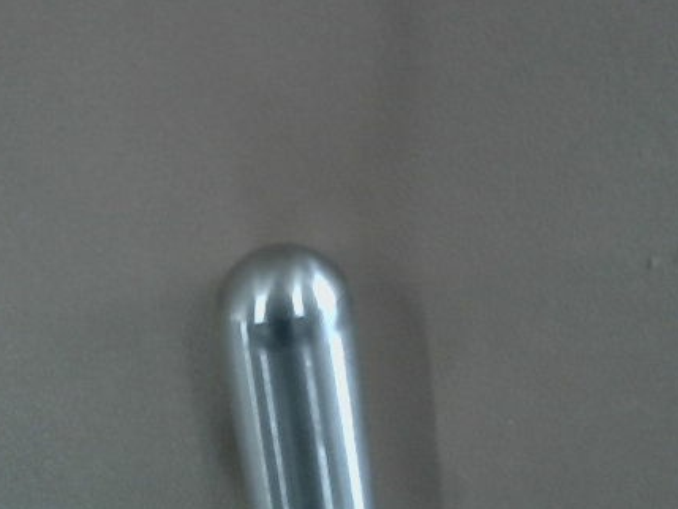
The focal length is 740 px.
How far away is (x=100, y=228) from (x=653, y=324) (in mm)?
110

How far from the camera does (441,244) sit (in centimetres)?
14.2

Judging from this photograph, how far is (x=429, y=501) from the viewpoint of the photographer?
164 millimetres

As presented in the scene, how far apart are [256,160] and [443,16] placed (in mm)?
41

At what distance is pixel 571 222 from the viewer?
14.1cm

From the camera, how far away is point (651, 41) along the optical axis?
0.424 feet

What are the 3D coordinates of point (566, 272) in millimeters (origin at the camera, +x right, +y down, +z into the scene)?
(44, 3, 145)

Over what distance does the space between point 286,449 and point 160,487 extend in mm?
40

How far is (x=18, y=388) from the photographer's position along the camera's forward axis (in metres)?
0.15

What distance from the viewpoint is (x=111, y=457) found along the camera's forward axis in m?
0.16

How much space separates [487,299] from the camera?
0.15 m

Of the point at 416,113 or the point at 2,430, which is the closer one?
the point at 416,113

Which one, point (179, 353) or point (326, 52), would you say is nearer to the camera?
point (326, 52)

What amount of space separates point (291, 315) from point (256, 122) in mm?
35

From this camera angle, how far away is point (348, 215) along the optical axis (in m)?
0.14

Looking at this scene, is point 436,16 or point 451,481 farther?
point 451,481

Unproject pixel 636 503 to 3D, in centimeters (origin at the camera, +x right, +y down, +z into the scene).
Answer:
(6.5, 5.5, 16.7)

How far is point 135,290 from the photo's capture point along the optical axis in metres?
0.14

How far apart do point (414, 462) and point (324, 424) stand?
32 mm

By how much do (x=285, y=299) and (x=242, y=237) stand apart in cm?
1.7

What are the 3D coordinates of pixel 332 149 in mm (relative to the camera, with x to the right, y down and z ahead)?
(-1, -19, 134)
